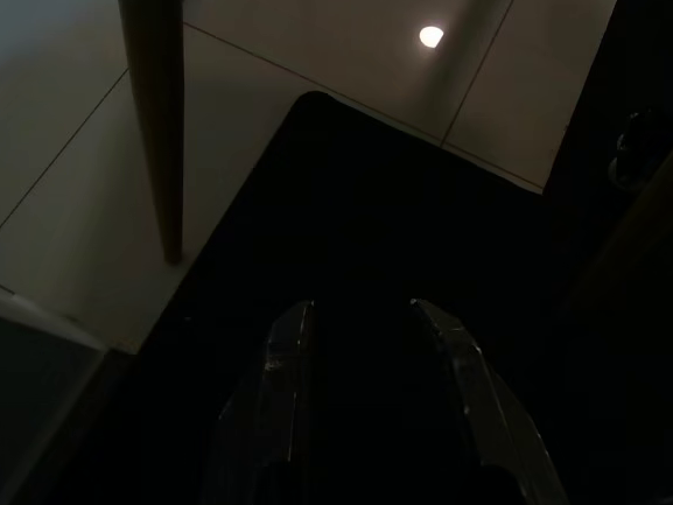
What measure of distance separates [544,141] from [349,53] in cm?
40.8

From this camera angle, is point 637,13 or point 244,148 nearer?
point 244,148

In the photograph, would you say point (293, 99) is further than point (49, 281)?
Yes

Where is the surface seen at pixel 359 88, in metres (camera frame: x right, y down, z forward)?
(0.045, -0.310, 0.879)

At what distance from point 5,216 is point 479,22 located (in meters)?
0.946

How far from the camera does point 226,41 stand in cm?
88.7

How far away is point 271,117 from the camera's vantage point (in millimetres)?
841

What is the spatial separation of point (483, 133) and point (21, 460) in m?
0.863

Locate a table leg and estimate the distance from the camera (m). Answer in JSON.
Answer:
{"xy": [155, 111], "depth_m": 0.431}

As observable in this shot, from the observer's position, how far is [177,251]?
707mm

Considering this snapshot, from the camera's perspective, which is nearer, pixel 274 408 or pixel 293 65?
pixel 274 408

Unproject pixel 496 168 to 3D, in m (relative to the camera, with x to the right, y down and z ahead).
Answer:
(0.291, -0.153, 0.848)

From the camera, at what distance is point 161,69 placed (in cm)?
38.9

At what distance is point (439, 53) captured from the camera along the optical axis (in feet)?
3.018

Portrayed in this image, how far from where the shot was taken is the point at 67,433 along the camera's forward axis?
58.2cm

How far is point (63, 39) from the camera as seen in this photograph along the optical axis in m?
0.832

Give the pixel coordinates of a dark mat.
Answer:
(351, 191)

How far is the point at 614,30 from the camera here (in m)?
0.969

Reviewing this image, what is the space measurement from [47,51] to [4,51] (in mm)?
75
